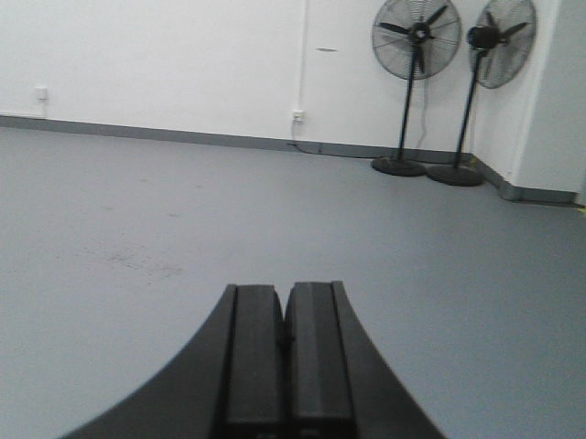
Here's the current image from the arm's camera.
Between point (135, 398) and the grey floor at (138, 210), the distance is two hundred forty centimetres.
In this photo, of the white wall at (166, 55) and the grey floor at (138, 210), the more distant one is the white wall.
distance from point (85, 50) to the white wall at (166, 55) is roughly fifty-nine centimetres
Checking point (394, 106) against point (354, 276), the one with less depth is point (354, 276).
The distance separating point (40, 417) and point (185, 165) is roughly two hundred seven centimetres.
